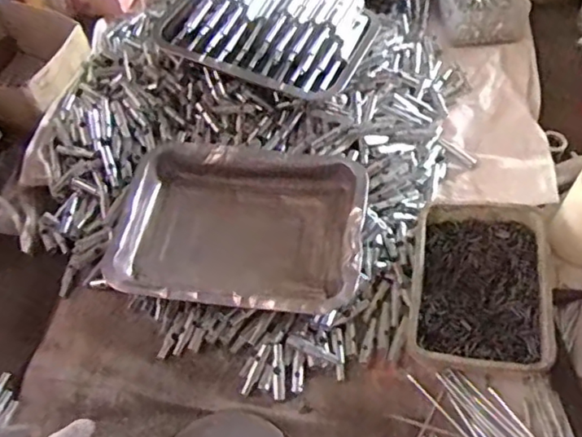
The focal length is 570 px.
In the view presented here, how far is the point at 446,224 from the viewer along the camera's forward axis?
23.97 inches

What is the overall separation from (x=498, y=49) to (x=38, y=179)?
0.623 meters

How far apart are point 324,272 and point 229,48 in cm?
30.8

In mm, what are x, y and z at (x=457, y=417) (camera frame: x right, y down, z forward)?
(149, 179, 518)

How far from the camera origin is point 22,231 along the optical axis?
2.058 feet

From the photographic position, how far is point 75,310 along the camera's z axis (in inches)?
23.51

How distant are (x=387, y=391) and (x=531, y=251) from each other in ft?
0.653

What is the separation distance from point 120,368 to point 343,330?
22.4 centimetres

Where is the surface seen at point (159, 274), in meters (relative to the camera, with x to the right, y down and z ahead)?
(-0.136, 0.058, 0.588)

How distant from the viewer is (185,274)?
59.0cm

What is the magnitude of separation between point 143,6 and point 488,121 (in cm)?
52.9

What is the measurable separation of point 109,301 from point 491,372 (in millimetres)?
389

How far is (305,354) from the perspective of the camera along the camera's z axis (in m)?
0.550

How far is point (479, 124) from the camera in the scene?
706 millimetres

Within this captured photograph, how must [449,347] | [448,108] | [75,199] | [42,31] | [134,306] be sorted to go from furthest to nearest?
[42,31] > [448,108] > [75,199] > [134,306] > [449,347]

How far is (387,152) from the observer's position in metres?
0.649

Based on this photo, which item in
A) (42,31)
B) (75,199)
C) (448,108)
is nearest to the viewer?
(75,199)

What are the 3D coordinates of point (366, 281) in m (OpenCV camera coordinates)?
(0.075, 0.063, 0.573)

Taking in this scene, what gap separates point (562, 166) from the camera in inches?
25.30

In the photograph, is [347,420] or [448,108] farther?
[448,108]

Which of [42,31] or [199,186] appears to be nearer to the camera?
[199,186]

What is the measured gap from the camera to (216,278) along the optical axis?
58.5 centimetres
